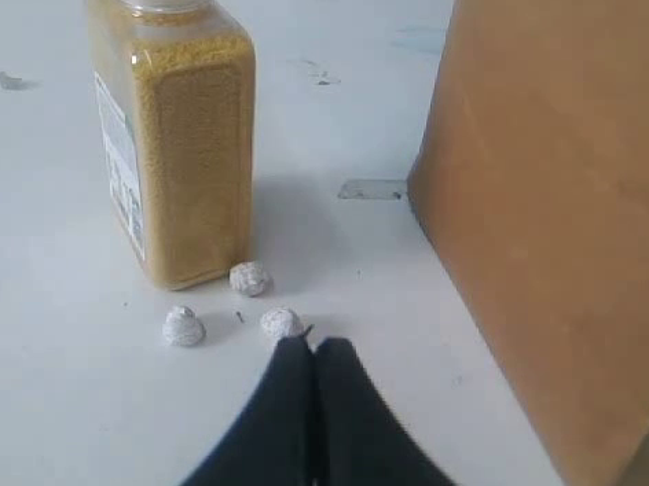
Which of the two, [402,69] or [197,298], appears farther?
[402,69]

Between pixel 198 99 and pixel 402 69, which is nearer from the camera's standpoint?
pixel 198 99

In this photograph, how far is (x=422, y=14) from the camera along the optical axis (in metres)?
0.639

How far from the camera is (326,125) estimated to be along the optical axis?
0.469 metres

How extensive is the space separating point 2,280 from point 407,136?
0.271m

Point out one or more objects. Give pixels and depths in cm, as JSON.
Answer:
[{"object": "bag", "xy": [596, 183], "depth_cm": 23.7}, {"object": "bottle", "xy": [179, 139], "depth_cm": 27.8}]

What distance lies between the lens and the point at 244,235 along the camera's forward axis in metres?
0.336

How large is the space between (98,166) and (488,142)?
0.235 meters

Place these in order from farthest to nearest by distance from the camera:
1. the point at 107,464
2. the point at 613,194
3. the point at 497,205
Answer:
the point at 497,205, the point at 107,464, the point at 613,194

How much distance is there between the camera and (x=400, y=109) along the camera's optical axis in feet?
1.624

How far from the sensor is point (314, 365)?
104 millimetres

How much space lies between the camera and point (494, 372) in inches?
12.46

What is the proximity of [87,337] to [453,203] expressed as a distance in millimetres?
188

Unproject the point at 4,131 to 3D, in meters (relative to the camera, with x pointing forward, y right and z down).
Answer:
(0.428, -0.205, -0.072)

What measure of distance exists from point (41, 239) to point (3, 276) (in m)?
0.031

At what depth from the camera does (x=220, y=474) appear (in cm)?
7.6

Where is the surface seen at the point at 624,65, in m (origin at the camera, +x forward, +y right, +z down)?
(0.217, 0.096, -0.057)

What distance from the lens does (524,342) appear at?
0.294 meters
